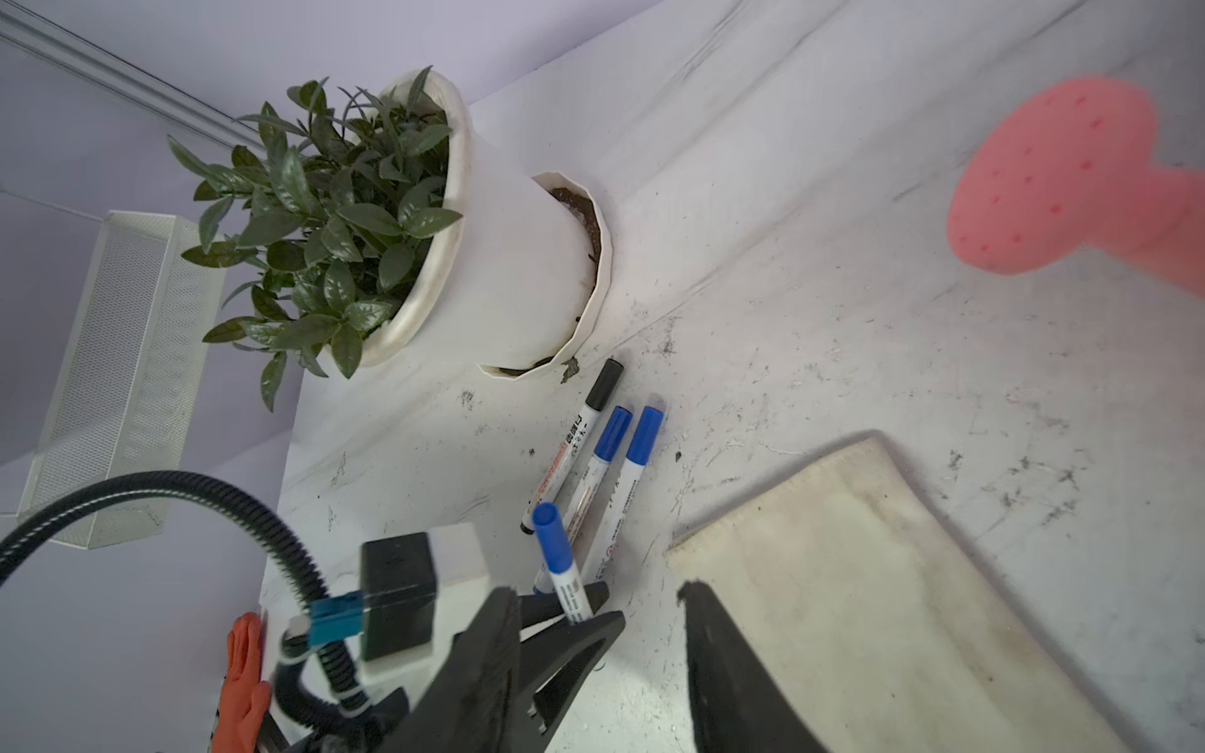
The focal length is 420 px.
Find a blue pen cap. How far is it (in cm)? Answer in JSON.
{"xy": [621, 416], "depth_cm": 28.3}
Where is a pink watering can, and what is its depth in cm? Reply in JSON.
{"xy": [1060, 186], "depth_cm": 9.4}
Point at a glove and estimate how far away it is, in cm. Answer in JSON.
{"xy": [245, 699], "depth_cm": 54.0}
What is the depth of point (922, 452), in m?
0.197
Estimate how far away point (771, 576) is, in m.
0.216
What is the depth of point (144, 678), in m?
0.551
